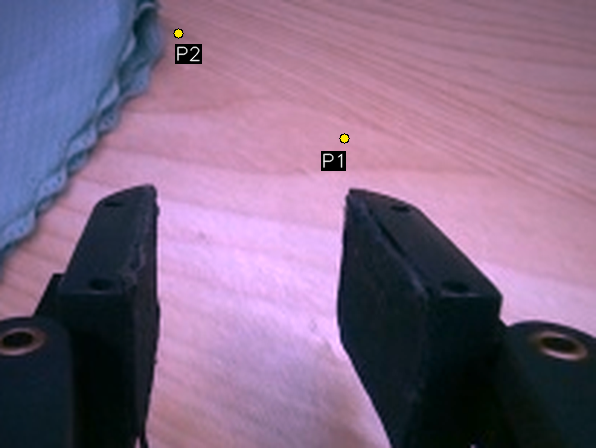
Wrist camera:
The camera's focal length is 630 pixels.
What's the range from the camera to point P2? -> I'd estimate 17.4 cm.
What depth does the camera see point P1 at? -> 15.4 cm, roughly.
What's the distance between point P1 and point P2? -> It's about 5.8 cm.
